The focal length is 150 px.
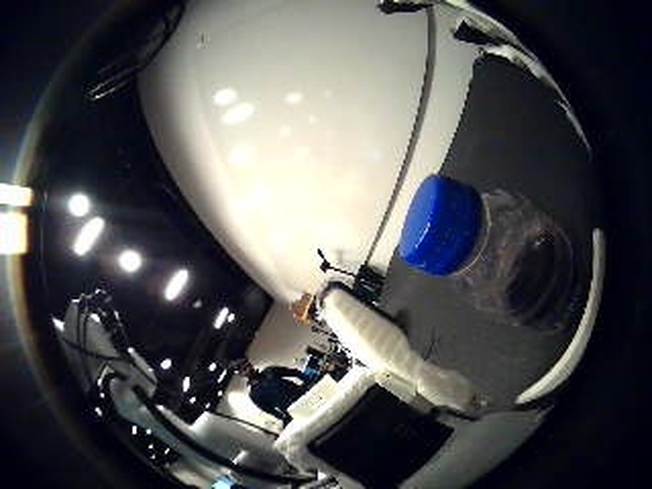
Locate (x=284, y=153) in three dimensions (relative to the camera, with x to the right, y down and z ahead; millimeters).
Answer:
(-236, -510, 835)

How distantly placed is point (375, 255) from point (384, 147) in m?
0.830

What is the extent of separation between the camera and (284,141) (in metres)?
0.767

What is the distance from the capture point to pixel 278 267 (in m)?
2.528

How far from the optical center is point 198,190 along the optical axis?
173.6cm

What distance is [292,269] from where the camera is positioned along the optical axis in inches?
90.70

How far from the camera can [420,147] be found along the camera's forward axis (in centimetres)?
52.2

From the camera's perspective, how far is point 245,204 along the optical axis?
1.453 m

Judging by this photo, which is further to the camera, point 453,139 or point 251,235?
point 251,235

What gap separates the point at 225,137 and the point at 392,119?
1.079 meters

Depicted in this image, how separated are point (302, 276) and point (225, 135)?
1.975 metres

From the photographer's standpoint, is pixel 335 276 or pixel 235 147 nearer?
pixel 235 147

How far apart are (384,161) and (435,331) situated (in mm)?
679

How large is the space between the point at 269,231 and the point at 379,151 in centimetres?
136.5

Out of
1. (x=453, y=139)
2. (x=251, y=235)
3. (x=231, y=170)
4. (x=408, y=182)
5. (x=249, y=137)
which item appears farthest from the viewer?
(x=251, y=235)

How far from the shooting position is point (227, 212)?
1.813 m

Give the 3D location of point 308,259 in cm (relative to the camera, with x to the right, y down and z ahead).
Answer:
(-18.3, 21.6, 179.3)

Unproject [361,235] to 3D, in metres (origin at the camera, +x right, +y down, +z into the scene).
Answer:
(0.263, -0.040, 1.106)

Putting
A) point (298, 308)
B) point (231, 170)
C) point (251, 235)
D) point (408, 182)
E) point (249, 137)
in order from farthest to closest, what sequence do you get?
point (298, 308)
point (251, 235)
point (231, 170)
point (249, 137)
point (408, 182)

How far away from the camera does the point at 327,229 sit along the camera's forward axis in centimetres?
122.4

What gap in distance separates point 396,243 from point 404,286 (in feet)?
1.598

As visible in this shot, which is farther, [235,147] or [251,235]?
[251,235]

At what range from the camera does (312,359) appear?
13.228 ft
